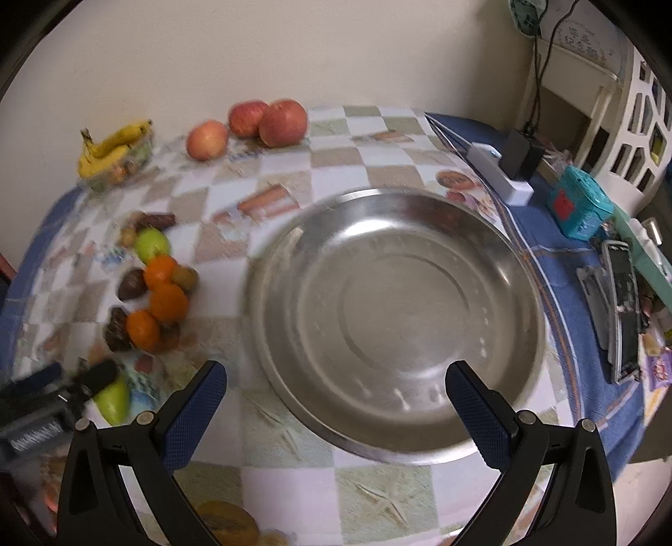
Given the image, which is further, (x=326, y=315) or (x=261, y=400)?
(x=326, y=315)

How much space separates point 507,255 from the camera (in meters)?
0.20

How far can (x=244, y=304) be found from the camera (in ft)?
0.69

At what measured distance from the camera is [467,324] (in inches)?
7.62

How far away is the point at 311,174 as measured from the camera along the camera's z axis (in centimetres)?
28.6

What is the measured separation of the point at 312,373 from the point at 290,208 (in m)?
0.17

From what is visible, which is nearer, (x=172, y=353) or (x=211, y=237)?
(x=172, y=353)

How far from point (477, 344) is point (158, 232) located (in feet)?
1.06

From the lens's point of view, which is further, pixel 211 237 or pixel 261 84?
pixel 261 84

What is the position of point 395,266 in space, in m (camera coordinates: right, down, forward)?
(0.055, -0.020, 0.226)

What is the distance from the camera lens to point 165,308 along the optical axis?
0.593 feet

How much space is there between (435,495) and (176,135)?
0.69 meters

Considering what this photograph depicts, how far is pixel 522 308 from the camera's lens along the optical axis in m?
0.18

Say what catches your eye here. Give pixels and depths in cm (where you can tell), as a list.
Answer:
- white charger dock [501,179]: 27.1 cm
- round stainless steel bowl [398,311]: 20.4 cm
- plain cream wall [210,55]
- teal box [581,210]

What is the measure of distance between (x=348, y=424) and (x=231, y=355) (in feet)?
0.34

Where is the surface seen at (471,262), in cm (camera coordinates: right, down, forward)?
(13.0, -2.5, 22.0)

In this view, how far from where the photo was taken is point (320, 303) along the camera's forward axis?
21.0 centimetres

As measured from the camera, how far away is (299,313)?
202mm
